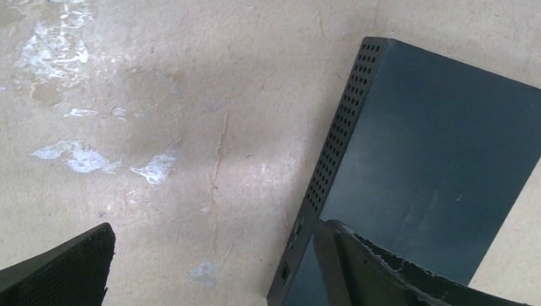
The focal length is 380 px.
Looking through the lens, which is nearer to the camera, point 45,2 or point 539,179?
point 45,2

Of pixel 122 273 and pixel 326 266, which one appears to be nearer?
pixel 326 266

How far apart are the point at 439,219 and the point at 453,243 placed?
18 mm

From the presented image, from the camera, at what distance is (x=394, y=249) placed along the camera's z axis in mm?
198

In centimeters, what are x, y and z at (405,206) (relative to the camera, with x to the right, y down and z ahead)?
(6.6, 2.7, 19.0)

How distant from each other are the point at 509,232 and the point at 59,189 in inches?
10.31

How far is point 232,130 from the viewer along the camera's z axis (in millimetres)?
190

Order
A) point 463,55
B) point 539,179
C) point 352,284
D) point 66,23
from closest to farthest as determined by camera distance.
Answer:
point 352,284 → point 66,23 → point 463,55 → point 539,179

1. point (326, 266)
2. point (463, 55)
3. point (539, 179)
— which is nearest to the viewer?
point (326, 266)

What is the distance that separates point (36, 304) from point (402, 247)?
0.559ft

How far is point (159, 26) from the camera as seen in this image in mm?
169

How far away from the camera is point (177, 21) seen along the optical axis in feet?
0.555

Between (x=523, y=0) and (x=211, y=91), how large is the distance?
0.521ft

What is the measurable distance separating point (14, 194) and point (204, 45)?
12.2cm

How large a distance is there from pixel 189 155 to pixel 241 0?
0.255 ft

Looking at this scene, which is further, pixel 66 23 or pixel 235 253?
pixel 235 253

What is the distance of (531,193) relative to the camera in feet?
0.765

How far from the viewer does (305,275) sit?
0.195m

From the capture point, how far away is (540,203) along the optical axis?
0.236 metres

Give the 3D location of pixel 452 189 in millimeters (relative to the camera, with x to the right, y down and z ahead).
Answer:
(89, 18, 192)

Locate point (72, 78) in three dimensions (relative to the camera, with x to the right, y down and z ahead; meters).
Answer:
(-0.092, -0.035, 0.168)

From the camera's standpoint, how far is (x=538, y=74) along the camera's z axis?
0.209m

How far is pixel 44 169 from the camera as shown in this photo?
0.179 metres
